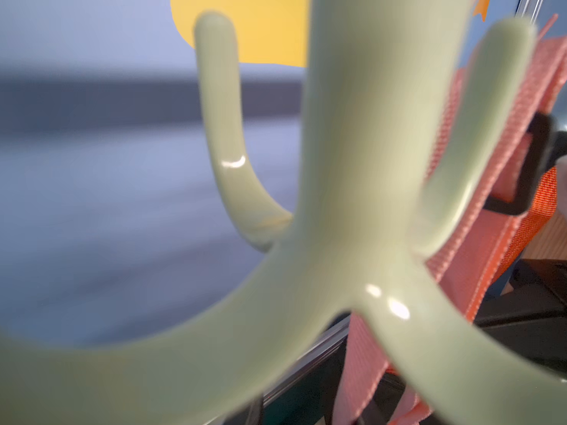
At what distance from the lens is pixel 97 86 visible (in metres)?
0.194

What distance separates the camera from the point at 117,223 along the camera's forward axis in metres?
0.230

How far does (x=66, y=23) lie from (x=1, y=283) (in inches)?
6.87

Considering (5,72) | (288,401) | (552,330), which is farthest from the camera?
(288,401)

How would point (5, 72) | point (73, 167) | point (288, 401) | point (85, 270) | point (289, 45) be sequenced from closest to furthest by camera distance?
point (5, 72) → point (73, 167) → point (85, 270) → point (289, 45) → point (288, 401)

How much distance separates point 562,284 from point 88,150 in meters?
0.305

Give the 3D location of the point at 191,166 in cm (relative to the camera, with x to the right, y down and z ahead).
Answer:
(-8.4, -3.9, 24.9)

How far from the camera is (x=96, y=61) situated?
0.189m

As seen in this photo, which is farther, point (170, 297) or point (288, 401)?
point (288, 401)

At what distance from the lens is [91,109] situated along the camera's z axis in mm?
196

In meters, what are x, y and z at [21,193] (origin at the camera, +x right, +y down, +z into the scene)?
(-0.178, -0.012, 0.191)

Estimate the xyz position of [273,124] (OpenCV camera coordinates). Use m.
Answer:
(-0.009, -0.086, 0.282)

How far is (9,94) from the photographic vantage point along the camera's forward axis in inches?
6.80

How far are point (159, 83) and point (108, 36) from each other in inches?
1.44

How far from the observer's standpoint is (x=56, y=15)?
0.564 ft

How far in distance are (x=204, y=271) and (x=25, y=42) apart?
0.692 feet

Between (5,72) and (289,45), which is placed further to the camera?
(289,45)

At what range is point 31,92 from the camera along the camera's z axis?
6.98 inches

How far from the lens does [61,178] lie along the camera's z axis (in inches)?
7.86

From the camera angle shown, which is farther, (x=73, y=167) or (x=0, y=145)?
(x=73, y=167)

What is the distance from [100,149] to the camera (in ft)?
0.678

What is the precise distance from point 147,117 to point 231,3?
4.29 inches

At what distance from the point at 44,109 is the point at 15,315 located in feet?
0.492
